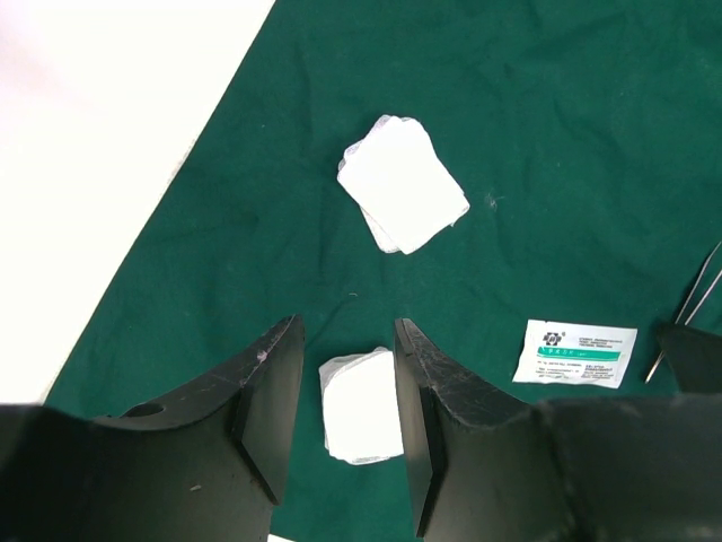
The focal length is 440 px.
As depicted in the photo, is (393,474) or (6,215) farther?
(393,474)

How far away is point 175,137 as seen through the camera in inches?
8.61

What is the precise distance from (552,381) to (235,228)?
247 mm

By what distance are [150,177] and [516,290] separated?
0.751ft

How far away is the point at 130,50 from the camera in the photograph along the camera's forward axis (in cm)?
20.3

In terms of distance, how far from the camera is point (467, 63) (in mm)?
242

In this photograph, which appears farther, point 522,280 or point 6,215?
point 522,280

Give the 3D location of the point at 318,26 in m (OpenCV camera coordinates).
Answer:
(-0.023, -0.126, 0.219)

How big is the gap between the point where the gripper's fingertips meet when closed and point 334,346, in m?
0.127

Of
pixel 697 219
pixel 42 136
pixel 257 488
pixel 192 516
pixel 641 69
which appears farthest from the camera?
pixel 697 219

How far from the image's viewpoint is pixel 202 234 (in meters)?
0.236

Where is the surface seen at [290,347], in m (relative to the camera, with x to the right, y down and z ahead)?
(-0.021, 0.020, 0.125)

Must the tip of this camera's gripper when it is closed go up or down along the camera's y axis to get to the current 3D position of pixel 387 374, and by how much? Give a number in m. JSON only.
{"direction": "down", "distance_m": 0.044}

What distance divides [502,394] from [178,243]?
20.0 cm

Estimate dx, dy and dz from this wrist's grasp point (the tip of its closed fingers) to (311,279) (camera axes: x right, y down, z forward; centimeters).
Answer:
(-2.5, -1.5, 10.8)

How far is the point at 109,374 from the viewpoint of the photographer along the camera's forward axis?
0.246m

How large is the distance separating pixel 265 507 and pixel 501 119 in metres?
0.237

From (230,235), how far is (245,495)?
7.01 inches

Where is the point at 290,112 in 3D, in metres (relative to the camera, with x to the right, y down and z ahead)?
(-0.038, -0.085, 0.228)

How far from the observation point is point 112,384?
0.248m

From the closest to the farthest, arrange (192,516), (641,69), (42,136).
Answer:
(192,516) → (42,136) → (641,69)

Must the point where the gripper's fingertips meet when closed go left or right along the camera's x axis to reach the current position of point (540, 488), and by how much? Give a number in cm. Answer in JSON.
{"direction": "right", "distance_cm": 2.0}

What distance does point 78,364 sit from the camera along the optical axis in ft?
0.787

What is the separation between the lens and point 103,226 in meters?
0.223

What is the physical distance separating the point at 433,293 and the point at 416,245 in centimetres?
3.8

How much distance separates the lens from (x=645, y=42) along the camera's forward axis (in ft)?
0.862

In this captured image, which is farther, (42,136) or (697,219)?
(697,219)
